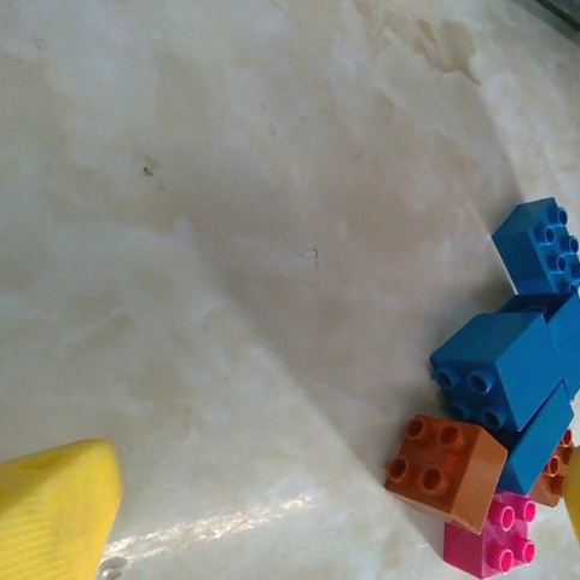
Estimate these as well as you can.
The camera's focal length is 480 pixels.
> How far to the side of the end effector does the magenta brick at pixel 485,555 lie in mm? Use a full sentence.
The sideways correction needed to align the end effector with the magenta brick at pixel 485,555 is 56 millimetres to the right.
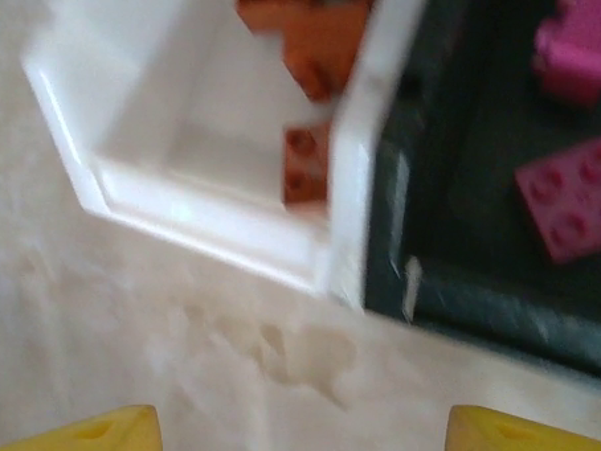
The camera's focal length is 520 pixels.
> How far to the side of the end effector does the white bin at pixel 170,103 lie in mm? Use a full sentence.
The sideways correction needed to align the end effector with the white bin is 56 millimetres to the left.
